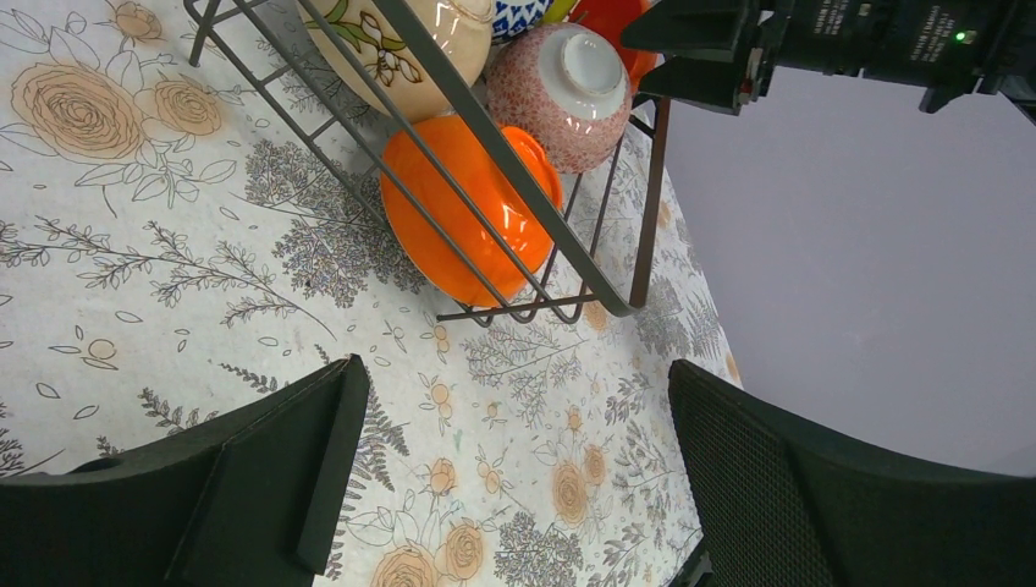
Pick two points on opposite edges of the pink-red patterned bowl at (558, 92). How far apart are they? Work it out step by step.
Actual size ≈ 10.2 cm
Edge pixels: (508, 46), (619, 135)
Size in pixels = √((619 - 508)² + (135 - 46)²) = 142 px
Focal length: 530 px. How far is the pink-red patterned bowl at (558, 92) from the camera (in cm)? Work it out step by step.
Distance = focal length · actual size / size in pixels = 530 · 10.2 / 142 = 38.1 cm
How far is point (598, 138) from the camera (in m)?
0.380
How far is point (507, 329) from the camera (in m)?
0.362
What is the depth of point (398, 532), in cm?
24.5
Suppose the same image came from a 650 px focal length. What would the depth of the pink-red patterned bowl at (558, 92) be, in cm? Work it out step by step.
Distance = focal length · actual size / size in pixels = 650 · 10.2 / 142 = 46.7 cm
